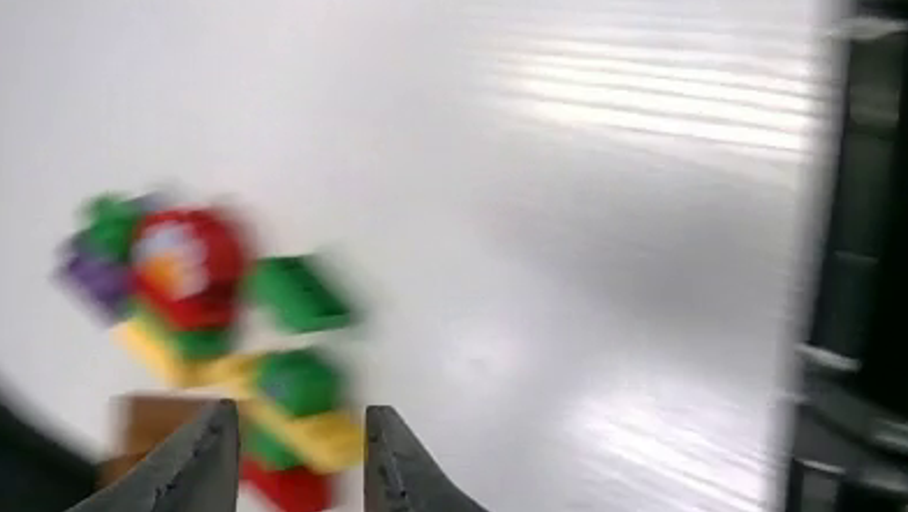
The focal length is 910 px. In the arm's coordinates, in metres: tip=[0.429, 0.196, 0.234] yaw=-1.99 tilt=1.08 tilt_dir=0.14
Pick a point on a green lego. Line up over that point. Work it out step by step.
Green lego: pixel (290, 283)
Going straight down, the gripper lands at: (785, 350)
Error right in the image ≈ -0.212 m
Error up in the image ≈ 0.022 m
Image right, in the arm's axes = (cos(yaw), sin(yaw)) = (cos(-1.99), sin(-1.99)) = (-0.407, -0.913)
Image up, in the arm's axes = (-sin(yaw), cos(yaw)) = (0.913, -0.407)
Move = error right × image right + error up × image up = -0.212 × (-0.407, -0.913) + 0.022 × (0.913, -0.407) = (0.106, 0.185) m
New position = tip + move = (0.429, 0.196) + (0.106, 0.185) = (0.535, 0.381) m
Distance to move = √(0.106² + 0.185²) = 0.213 m
Lined up before moving (within 0.02 m)? 0.213 ≥ 0.02, so no
